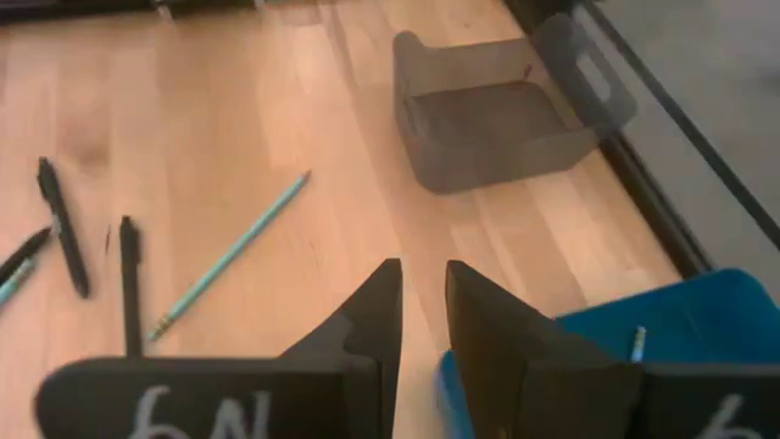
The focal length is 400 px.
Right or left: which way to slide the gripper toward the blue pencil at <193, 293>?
My answer: left.
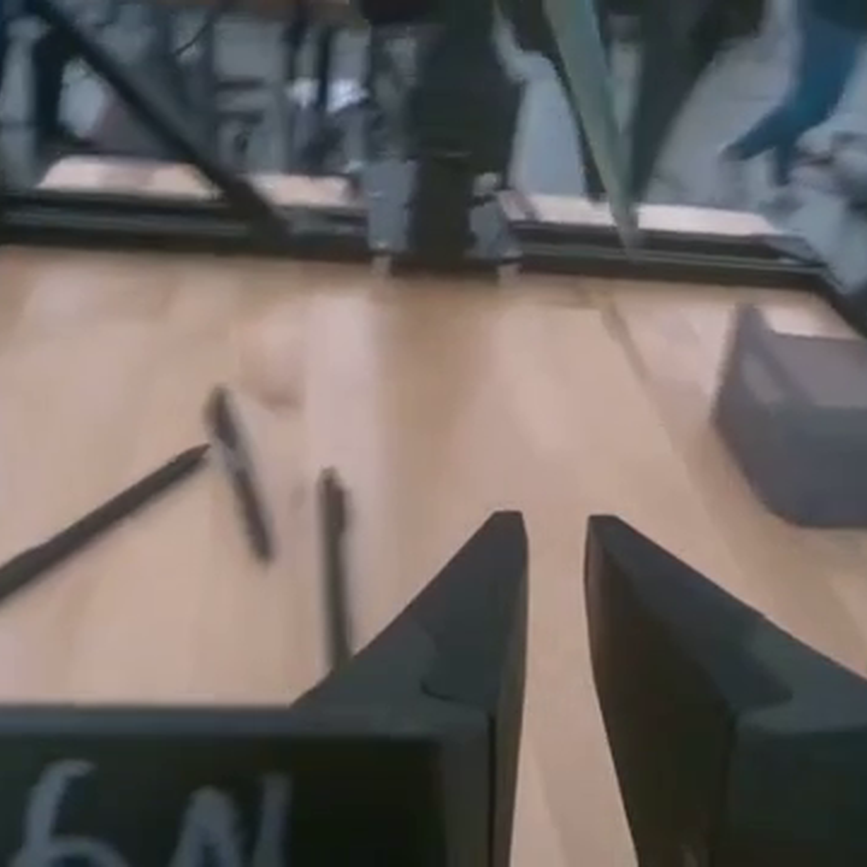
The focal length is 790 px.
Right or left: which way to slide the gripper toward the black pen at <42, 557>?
My answer: left.
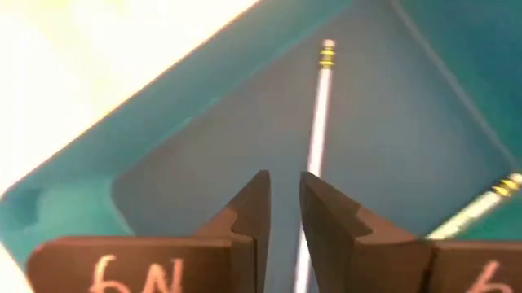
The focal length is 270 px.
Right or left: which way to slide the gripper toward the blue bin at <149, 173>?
My answer: left.
